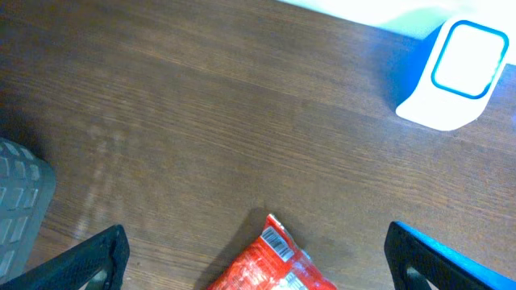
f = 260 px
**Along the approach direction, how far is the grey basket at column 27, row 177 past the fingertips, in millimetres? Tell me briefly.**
About 169 millimetres along the axis.

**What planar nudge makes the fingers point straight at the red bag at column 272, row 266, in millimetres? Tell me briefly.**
The offset is 16 millimetres right and 182 millimetres down.

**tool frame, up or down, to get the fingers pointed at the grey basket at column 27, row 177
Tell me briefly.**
Move the gripper down.

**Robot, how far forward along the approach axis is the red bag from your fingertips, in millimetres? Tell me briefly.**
The red bag is 136 millimetres ahead.

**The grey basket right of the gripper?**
No

